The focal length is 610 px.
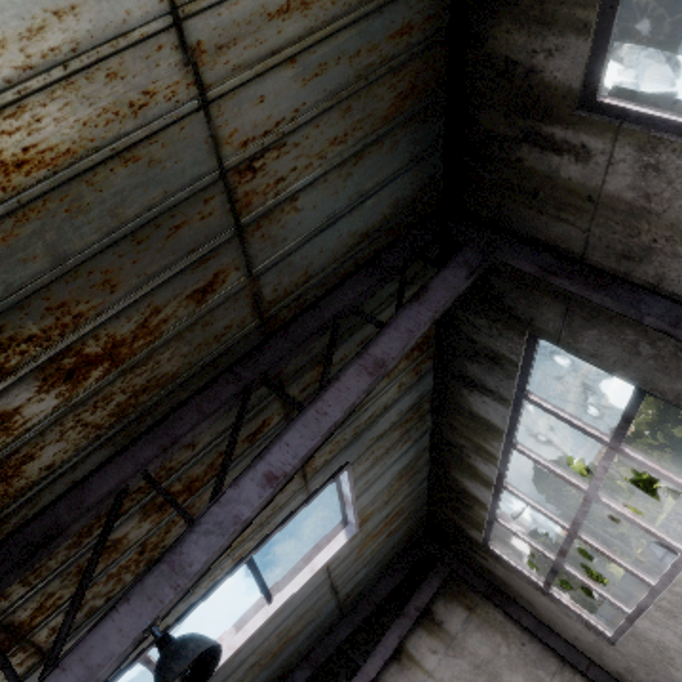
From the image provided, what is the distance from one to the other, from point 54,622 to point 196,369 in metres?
2.43

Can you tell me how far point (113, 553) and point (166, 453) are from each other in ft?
4.28

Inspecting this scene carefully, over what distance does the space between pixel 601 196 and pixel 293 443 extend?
2839mm

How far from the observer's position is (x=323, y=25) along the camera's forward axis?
3472 mm

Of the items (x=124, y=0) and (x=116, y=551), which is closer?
(x=124, y=0)

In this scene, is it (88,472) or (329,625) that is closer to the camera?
(88,472)

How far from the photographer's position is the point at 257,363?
15.5ft

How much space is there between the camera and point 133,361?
3926mm

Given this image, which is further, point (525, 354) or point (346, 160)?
point (525, 354)

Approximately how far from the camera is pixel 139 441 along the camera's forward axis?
4.37 metres

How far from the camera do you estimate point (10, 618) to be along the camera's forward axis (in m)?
4.51

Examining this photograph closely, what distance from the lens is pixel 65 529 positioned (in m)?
3.99

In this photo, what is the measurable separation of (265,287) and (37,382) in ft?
5.64

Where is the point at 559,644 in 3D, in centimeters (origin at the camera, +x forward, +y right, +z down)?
(1068, 336, 469)

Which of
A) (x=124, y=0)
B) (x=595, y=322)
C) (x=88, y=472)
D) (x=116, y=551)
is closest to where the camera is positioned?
(x=124, y=0)

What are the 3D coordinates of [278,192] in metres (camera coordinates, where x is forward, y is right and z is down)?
(4.01, -0.43, -1.01)

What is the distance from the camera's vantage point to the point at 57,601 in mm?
4822

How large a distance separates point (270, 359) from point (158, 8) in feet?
8.87

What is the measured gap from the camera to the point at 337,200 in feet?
14.8

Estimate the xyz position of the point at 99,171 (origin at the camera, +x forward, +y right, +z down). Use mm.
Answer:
(2955, -1252, -877)

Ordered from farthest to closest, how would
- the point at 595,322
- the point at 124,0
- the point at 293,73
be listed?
the point at 595,322 → the point at 293,73 → the point at 124,0

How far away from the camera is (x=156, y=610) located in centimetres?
370

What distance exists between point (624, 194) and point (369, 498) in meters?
5.54
